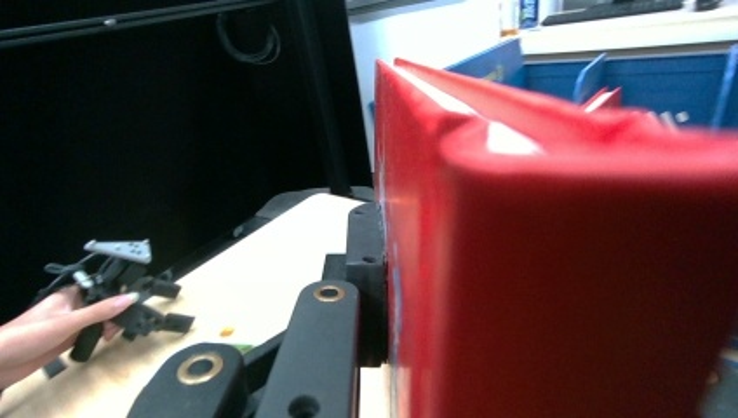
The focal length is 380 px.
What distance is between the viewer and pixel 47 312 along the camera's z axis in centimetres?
43.8

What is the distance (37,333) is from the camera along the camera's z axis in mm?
417

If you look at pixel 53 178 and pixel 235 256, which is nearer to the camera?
pixel 235 256

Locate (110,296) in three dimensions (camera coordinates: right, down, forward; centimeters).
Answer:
(-31.9, 10.9, 46.5)

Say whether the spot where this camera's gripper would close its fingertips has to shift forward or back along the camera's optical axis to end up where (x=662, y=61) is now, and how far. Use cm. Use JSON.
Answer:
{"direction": "forward", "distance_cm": 19.4}

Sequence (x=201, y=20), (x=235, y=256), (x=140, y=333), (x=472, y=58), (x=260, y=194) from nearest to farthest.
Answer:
1. (x=472, y=58)
2. (x=140, y=333)
3. (x=235, y=256)
4. (x=201, y=20)
5. (x=260, y=194)

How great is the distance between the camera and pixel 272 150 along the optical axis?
1893 millimetres

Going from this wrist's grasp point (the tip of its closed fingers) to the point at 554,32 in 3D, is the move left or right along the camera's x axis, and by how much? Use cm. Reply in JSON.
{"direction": "right", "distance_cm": 66.2}

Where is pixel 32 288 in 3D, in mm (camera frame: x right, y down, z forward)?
(-1051, 249, 1175)

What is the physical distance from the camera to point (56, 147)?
1155mm

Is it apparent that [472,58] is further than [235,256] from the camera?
No

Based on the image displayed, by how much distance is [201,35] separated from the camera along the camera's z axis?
57.36 inches

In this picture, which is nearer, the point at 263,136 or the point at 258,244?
the point at 258,244

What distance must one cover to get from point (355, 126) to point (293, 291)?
1284mm

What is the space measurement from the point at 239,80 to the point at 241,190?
0.495 m

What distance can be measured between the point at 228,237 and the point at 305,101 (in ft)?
2.408

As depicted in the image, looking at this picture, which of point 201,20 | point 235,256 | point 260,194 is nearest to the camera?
point 235,256

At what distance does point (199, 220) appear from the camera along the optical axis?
5.358 ft

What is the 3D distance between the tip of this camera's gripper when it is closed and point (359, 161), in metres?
1.732

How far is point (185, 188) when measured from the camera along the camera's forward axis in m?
1.540

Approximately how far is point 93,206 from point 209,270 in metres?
0.920

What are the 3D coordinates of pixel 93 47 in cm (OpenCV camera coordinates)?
(-86.8, -50.8, 118.5)

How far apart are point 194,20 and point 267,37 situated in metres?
0.298

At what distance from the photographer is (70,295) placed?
1.495ft

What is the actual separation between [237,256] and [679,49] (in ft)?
4.421

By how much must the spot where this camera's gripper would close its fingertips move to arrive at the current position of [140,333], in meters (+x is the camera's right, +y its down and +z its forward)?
(-0.286, 0.145, 0.345)

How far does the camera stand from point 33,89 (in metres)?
1.087
